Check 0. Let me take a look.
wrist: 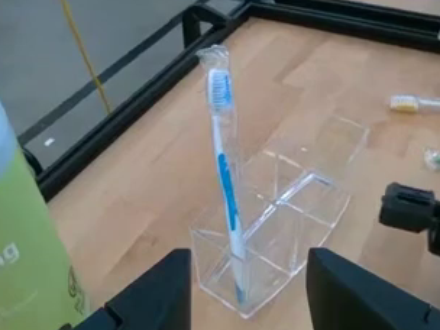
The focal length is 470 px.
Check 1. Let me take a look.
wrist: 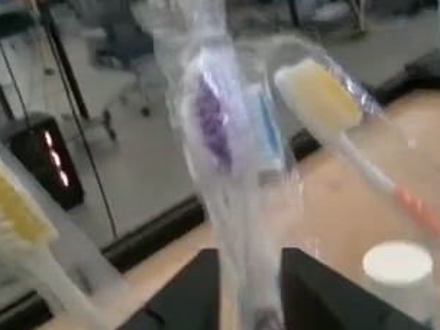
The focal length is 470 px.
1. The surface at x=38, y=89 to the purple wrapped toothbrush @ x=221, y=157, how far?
The distance is about 3490 mm.
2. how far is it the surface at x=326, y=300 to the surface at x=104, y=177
That's roughly 2666 mm.
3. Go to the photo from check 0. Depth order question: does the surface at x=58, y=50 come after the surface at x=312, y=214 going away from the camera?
Yep.
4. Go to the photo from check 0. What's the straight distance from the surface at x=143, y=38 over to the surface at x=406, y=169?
Best guess: 2190 mm.
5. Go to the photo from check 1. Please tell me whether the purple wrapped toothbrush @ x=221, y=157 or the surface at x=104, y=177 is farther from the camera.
It would be the surface at x=104, y=177.
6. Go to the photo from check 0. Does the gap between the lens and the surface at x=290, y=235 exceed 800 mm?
Nope.
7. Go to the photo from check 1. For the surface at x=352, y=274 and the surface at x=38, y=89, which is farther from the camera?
It would be the surface at x=38, y=89.
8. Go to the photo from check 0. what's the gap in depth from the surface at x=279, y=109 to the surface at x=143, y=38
Roughly 1912 mm.
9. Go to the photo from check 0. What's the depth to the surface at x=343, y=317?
Somewhere near 83 mm.
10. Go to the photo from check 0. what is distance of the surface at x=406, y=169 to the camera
Around 487 mm.
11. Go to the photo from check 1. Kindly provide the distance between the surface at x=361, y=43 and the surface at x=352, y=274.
About 3796 mm apart.
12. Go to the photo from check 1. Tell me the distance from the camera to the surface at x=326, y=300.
Its depth is about 76 mm.
